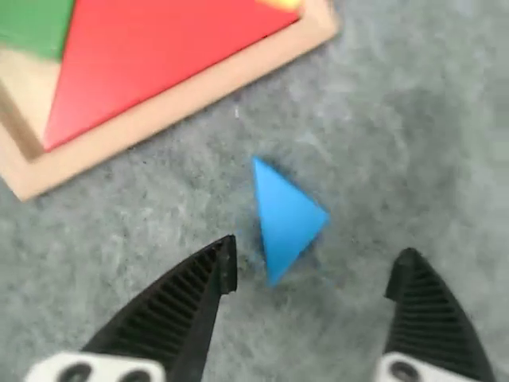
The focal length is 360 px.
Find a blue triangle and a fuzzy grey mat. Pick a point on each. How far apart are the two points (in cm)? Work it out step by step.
Blue triangle: pixel (286, 219), depth: about 13.2 cm
Fuzzy grey mat: pixel (413, 143), depth: about 14.4 cm
Difference across the image: about 5.9 cm
Depth difference = 14.4 - 13.2 = 1.2 cm
Straight-line distance = sqrt(difference across the image^2 + depth difference^2) = sqrt(5.9^2 + 1.2^2) = 6.0 cm
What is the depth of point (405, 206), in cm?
14.7
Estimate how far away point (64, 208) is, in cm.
12.6
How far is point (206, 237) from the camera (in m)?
0.136
